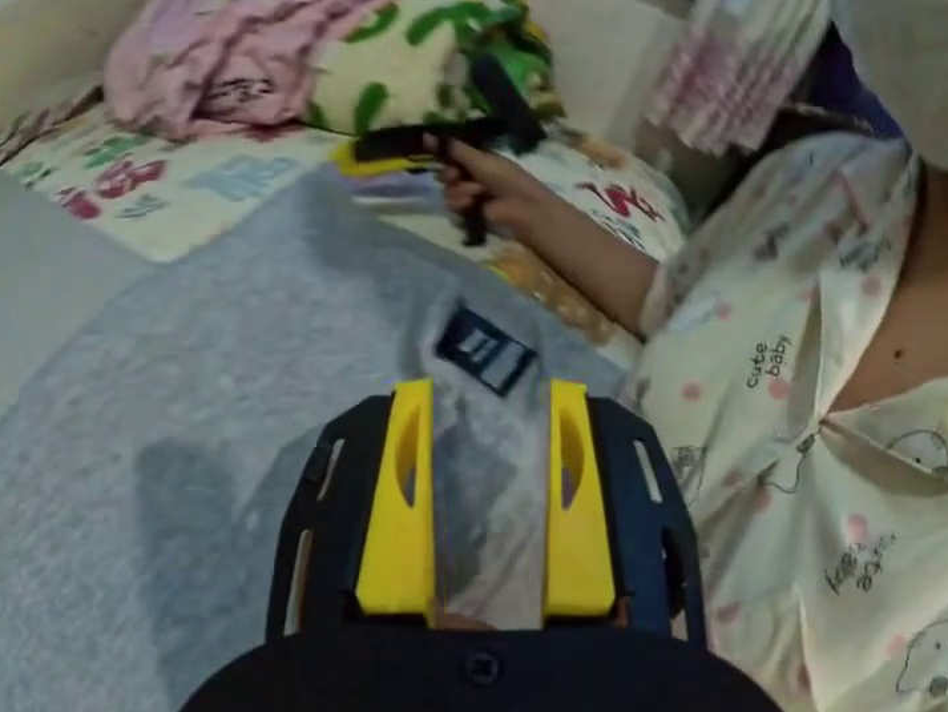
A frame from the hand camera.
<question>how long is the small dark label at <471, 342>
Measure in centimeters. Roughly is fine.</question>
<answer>9 cm</answer>
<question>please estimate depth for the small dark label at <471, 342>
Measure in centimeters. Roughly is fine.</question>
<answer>37 cm</answer>
